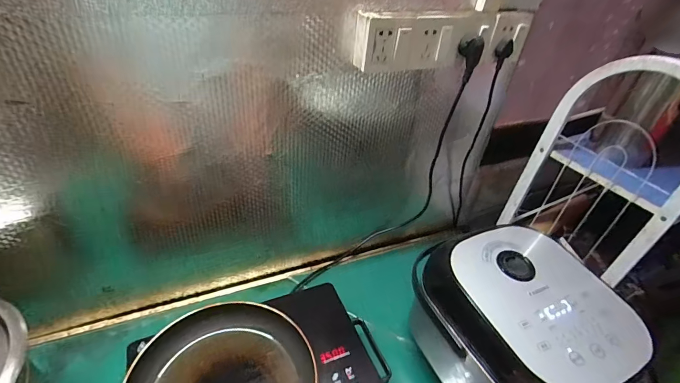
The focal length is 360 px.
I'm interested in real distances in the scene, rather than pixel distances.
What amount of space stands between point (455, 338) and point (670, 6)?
0.977m

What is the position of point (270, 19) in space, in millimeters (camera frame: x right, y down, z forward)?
(-104, -257, 544)

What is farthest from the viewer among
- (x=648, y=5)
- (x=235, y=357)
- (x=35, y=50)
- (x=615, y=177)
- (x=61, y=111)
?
(x=648, y=5)

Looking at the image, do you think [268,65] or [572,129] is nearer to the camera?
[268,65]

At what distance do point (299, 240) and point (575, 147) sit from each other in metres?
0.666

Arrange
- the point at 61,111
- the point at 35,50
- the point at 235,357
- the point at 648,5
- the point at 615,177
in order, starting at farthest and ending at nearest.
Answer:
the point at 648,5 → the point at 615,177 → the point at 235,357 → the point at 61,111 → the point at 35,50

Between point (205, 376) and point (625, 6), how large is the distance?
4.575 ft

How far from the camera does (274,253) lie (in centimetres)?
85.6

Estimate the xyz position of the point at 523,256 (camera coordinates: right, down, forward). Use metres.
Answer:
(0.324, 0.115, 0.642)

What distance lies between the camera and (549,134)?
0.844 meters

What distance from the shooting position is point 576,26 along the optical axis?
0.857 meters

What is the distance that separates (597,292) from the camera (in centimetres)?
60.2

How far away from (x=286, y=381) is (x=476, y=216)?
2.637ft

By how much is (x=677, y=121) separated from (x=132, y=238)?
1155 millimetres

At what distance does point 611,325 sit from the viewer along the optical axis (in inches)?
22.06

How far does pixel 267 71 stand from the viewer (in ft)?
1.936

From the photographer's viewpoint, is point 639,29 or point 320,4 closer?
point 320,4

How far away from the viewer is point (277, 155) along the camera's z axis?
69.7 cm

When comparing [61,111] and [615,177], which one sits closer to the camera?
[61,111]

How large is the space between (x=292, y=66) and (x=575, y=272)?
1.969ft

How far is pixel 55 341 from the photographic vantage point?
0.718 metres

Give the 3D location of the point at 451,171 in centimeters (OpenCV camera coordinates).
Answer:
(29.2, -5.3, 95.6)

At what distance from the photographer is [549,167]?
0.883 metres
